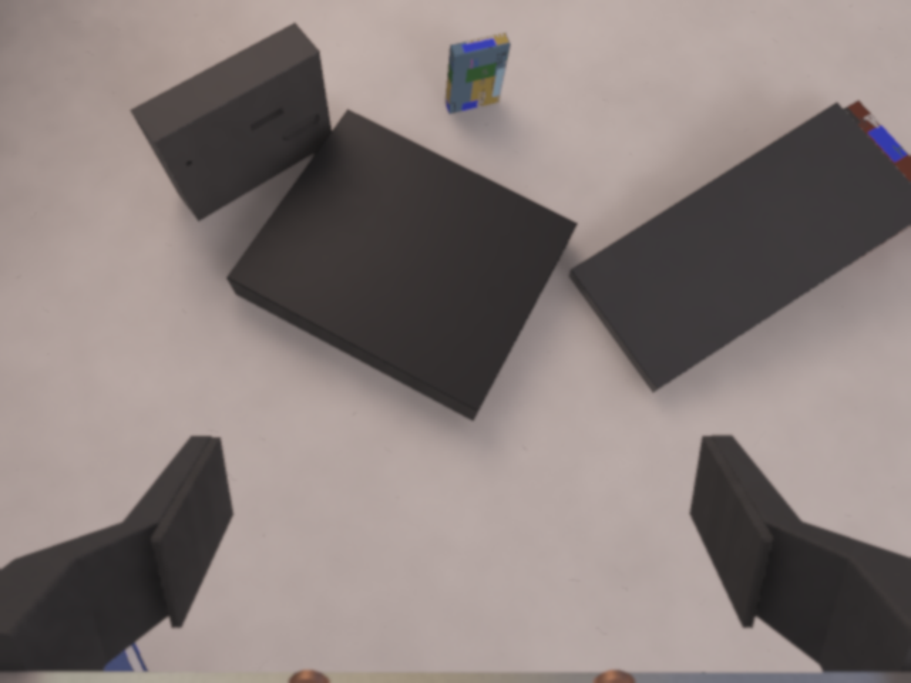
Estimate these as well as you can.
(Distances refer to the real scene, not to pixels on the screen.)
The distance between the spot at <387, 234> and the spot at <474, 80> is 5 inches.
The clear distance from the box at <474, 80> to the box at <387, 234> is 2 inches.
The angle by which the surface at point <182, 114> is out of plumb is 90 degrees.
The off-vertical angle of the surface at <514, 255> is 90 degrees.
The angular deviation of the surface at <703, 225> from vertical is 80 degrees.
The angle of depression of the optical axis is 70 degrees.
